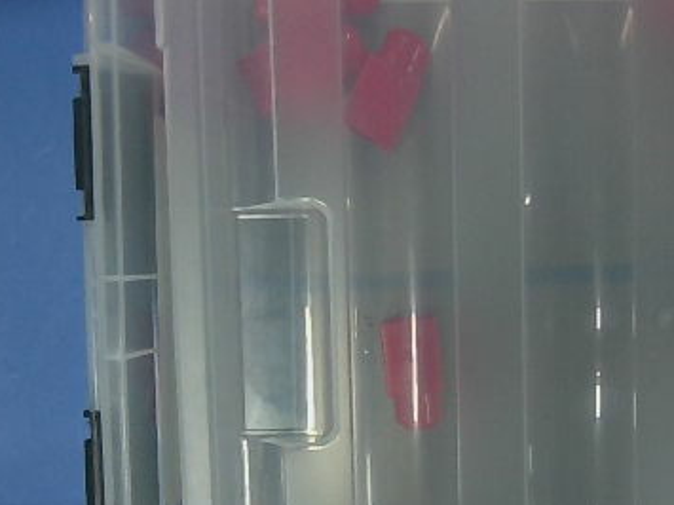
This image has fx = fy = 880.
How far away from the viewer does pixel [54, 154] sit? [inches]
It's 19.1 inches away.
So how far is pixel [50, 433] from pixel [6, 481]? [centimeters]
~3.6 centimeters
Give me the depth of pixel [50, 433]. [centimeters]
Depth: 48.8 centimeters.
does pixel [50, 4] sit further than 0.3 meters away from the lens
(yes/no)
yes
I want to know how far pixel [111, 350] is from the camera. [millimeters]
Roughly 307 millimeters from the viewpoint.
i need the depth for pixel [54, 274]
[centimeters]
Somewhere near 48.6 centimeters.
